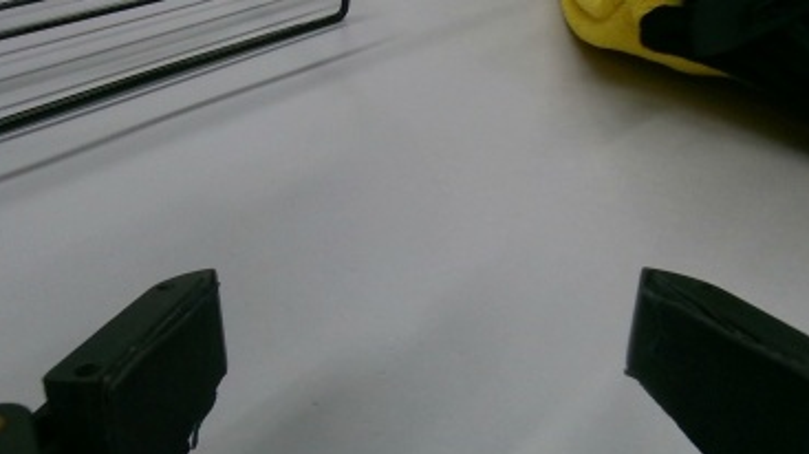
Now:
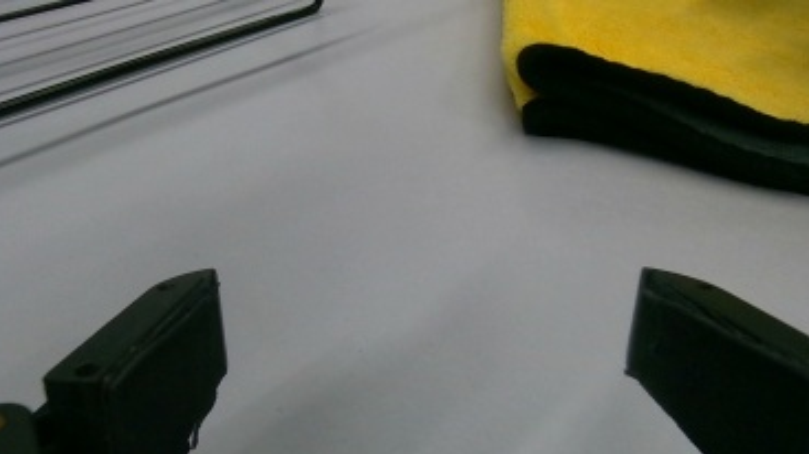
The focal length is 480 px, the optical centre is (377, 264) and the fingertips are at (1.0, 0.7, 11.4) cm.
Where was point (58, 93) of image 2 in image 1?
[78, 102]
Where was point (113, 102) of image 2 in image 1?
[133, 111]
